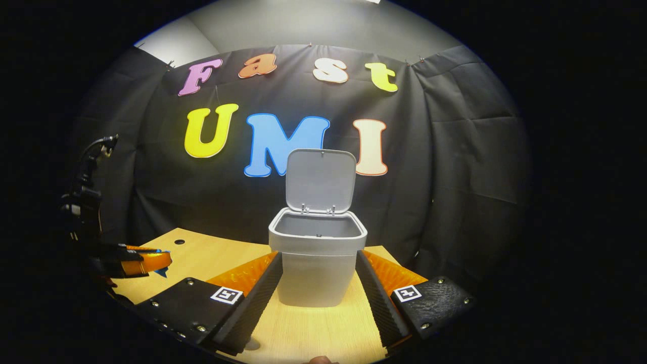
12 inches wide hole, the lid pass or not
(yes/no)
yes
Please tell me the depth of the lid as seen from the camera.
17.4 inches
